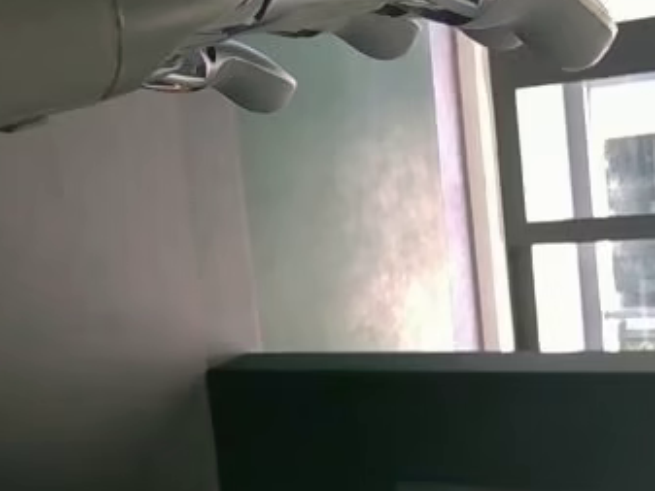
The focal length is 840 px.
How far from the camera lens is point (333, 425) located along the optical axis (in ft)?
1.192

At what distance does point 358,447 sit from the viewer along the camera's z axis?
35.8 centimetres

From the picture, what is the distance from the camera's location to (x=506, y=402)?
0.322m

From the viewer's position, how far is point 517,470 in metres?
0.321

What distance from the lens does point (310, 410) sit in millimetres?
369

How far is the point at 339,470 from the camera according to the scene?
36.3 centimetres

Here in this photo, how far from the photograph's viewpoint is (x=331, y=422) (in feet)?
1.194
